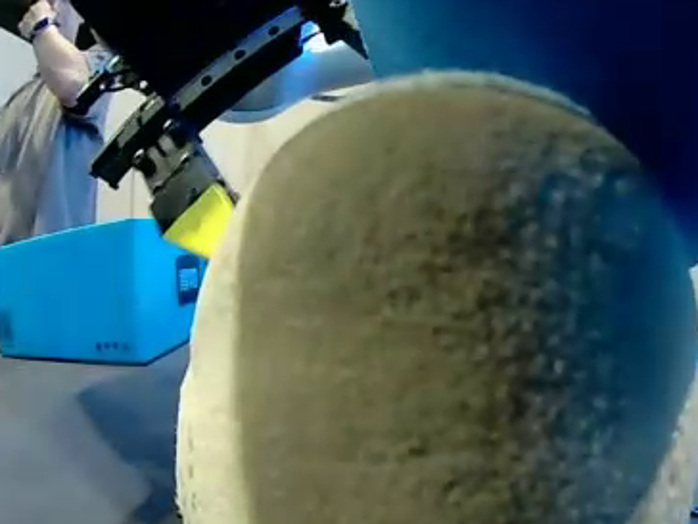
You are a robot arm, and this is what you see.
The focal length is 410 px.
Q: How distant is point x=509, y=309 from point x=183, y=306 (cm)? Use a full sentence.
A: The real-world distance between point x=183, y=306 and point x=509, y=309 is approximately 46.0 cm.
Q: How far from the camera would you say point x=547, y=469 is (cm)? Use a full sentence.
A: The distance from the camera to point x=547, y=469 is 3.1 cm.
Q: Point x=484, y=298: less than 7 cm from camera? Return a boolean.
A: True
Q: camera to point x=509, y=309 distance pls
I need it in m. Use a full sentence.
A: The distance from the camera to point x=509, y=309 is 0.035 m.
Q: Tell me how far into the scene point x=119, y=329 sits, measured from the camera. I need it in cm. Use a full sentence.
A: The camera sees point x=119, y=329 at a depth of 36.1 cm.
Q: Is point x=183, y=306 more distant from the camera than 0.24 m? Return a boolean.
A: True
